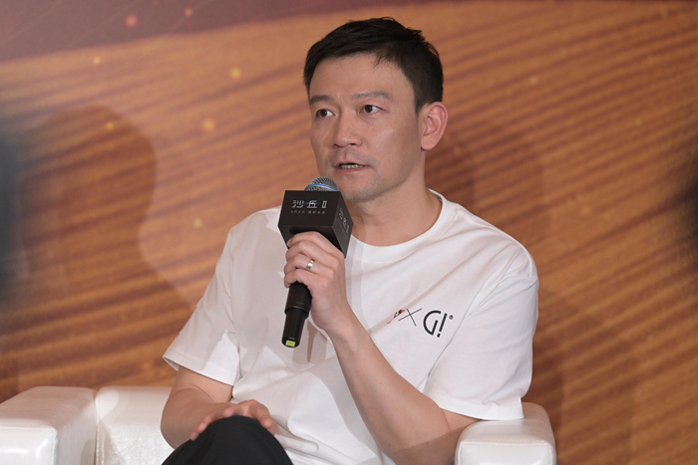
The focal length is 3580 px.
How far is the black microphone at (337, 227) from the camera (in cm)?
463.0
